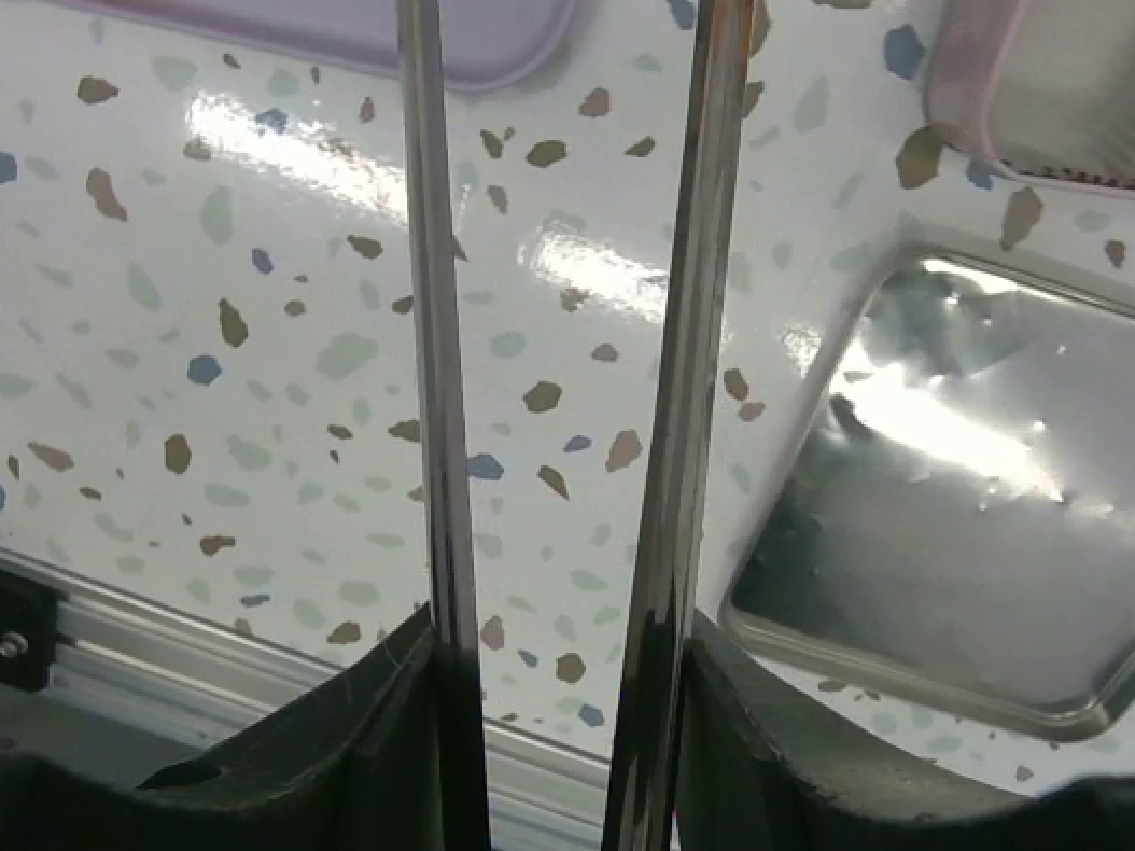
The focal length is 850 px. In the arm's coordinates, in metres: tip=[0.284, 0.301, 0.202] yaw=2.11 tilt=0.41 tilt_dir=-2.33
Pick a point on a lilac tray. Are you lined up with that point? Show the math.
Lilac tray: pixel (500, 29)
Where the gripper would land: (624, 325)
Offset right in the image ≈ -0.042 m
Offset up in the image ≈ 0.097 m
Image right, in the arm's axes = (cos(yaw), sin(yaw)) = (cos(2.11), sin(2.11)) = (-0.513, 0.858)
Image up, in the arm's axes = (-sin(yaw), cos(yaw)) = (-0.858, -0.513)
Move = offset right × image right + offset up × image up = -0.042 × (-0.513, 0.858) + 0.097 × (-0.858, -0.513) = (-0.062, -0.086) m
Goal = tip + move = (0.284, 0.301) + (-0.062, -0.086) = (0.222, 0.215) m
Distance to move = √((-0.062)² + (-0.086)²) = 0.106 m
Lined up (within 0.02 m)? 0.106 ≥ 0.02, so no
